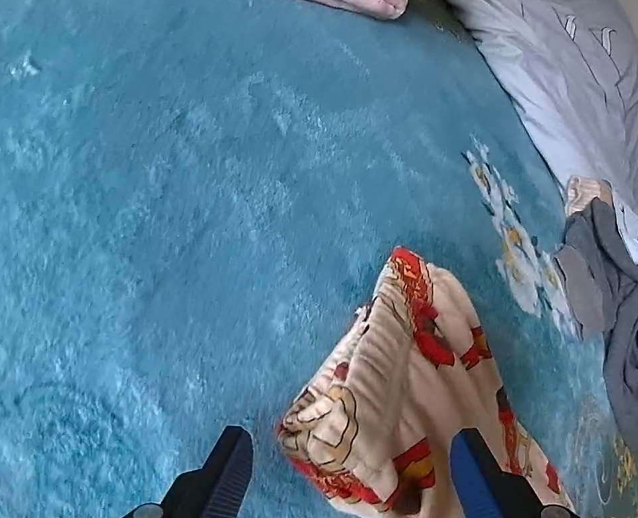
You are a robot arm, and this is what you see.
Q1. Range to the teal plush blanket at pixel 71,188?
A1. Maybe 13.4 cm.

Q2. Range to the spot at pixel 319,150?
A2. Maybe 23.0 cm.

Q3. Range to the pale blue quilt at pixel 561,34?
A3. Maybe 67.0 cm.

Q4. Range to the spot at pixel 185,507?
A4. Maybe 7.1 cm.

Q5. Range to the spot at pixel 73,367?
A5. Maybe 11.4 cm.

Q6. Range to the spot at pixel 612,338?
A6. Maybe 43.3 cm.

